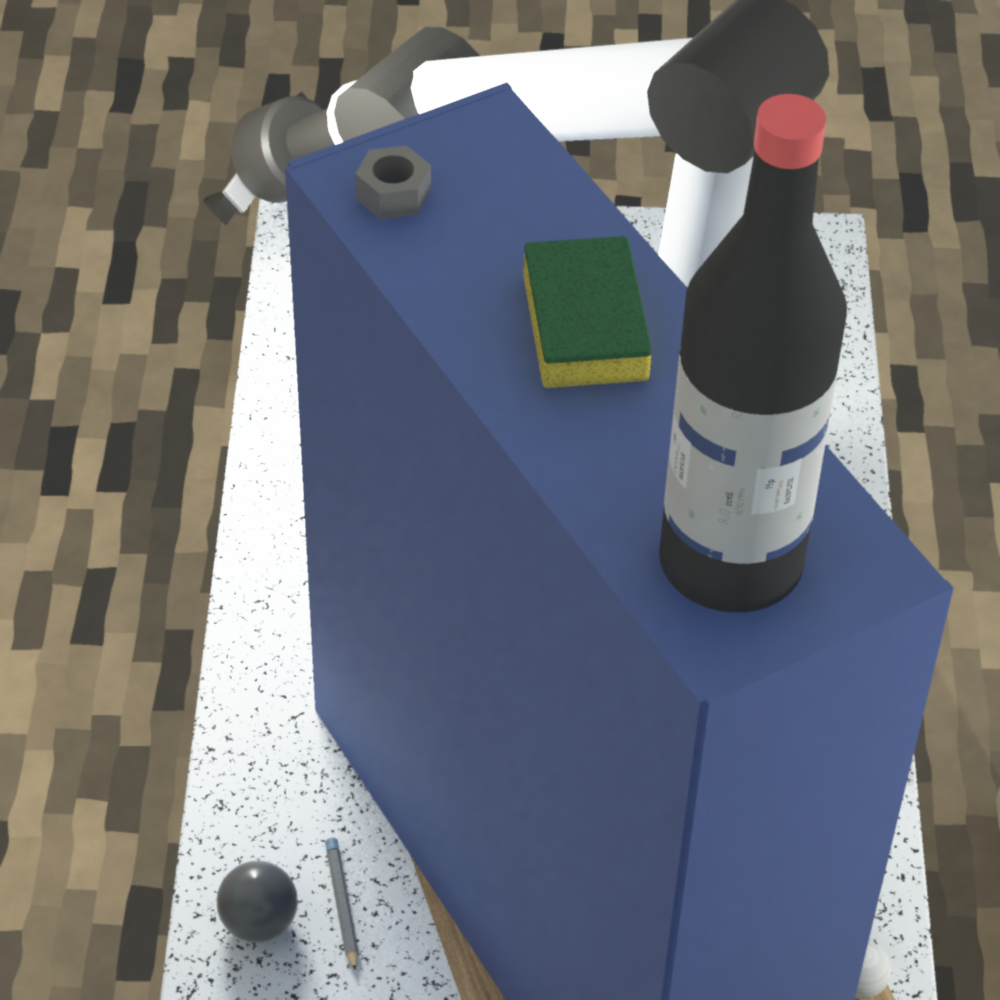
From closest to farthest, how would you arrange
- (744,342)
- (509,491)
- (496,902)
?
(744,342)
(509,491)
(496,902)

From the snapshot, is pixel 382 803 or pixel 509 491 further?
pixel 382 803

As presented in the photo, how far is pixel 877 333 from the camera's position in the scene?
3.541 m

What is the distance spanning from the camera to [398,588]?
1.683m

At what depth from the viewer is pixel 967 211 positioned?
3701mm

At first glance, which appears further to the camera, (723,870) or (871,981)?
(871,981)

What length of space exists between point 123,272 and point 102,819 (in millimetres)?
889

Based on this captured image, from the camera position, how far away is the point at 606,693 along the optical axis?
142.6cm

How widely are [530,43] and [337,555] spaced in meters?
2.267

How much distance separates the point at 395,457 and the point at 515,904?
32.5 centimetres

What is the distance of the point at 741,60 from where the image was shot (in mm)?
1753

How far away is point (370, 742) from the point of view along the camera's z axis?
6.160 feet

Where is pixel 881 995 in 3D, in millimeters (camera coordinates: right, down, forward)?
(265, 344, 1830)

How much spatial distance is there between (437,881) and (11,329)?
182.8 cm

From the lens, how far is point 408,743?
179.5cm

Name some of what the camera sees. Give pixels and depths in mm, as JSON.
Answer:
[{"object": "pencil", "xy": [342, 900], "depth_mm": 1862}, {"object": "nut", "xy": [389, 170], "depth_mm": 1554}]

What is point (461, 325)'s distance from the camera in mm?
1484

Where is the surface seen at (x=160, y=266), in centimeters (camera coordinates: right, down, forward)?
(-46.3, -31.8, 359.7)
